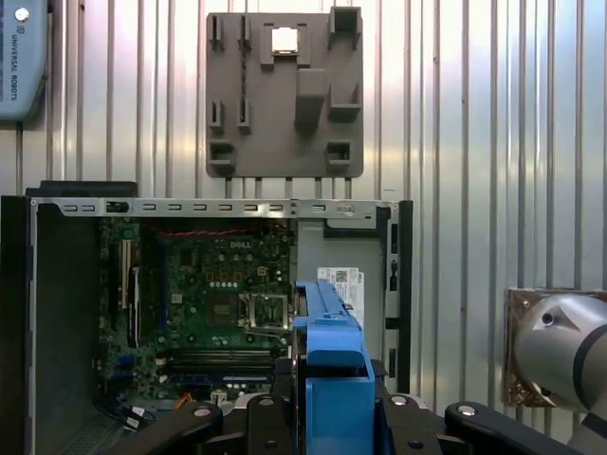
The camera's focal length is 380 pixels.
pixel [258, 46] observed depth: 493 mm.
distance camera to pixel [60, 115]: 499 mm.
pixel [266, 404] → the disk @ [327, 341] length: 28 mm.
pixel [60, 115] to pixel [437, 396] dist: 639 mm.
